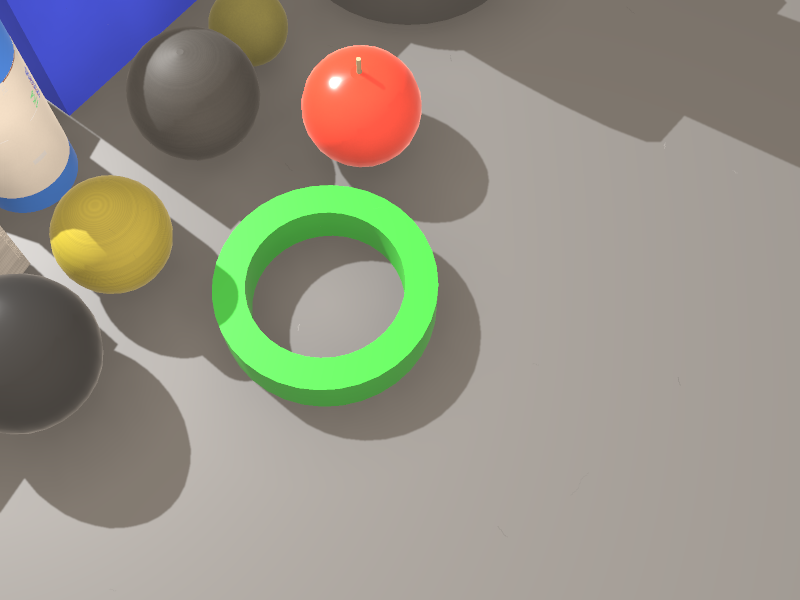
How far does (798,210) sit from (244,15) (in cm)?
30.5

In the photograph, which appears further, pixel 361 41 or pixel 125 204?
pixel 361 41

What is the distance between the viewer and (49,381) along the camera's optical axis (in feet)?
1.323

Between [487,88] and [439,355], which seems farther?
[487,88]

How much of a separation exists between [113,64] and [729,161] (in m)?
0.338

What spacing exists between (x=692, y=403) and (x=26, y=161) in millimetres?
339

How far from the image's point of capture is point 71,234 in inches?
17.14

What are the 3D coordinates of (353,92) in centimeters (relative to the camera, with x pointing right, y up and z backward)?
(-2.2, 10.0, -46.3)

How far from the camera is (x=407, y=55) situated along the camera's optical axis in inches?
21.25

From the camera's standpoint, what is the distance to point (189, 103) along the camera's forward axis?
0.458 meters

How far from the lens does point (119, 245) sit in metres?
0.436

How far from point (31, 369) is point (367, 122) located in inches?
7.49

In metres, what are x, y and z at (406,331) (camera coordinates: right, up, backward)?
(0.003, -0.015, -0.445)

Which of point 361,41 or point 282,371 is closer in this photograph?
point 282,371

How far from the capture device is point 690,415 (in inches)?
17.83

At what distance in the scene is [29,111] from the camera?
1.467 ft

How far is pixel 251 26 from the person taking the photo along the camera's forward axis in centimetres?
50.2
